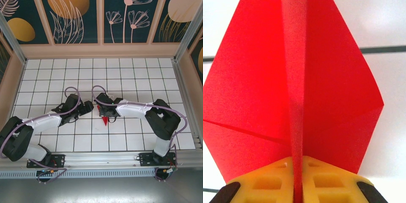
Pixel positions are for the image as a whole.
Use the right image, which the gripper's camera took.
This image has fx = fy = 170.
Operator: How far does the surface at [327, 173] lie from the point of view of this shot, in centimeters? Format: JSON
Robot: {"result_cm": 7.0}
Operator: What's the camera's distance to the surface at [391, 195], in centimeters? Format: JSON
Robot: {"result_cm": 10.9}
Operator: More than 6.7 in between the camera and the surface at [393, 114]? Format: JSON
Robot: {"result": false}
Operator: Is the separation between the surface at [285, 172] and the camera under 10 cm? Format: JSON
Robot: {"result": true}
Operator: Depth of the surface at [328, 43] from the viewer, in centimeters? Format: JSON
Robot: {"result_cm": 9.6}
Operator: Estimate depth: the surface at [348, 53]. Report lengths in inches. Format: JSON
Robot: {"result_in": 3.9}
